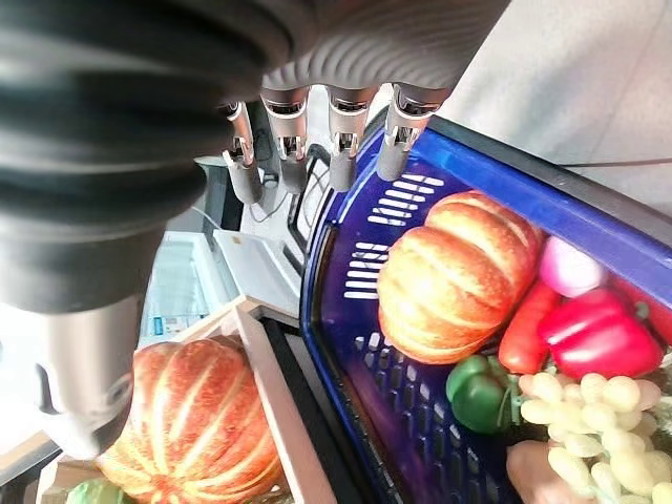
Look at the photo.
| real distance the spot at column 414, row 45 to the spot at column 146, row 443 (metres) | 0.39 |
| real distance the spot at column 345, row 290 to the spot at column 114, row 486 (metres) | 0.37 |
| real distance the spot at column 280, row 400 to the spot at column 402, row 467 (metres) | 0.14 |
| more distant: the spot at column 146, row 443 or the spot at column 345, row 290 | spot at column 345, row 290 |
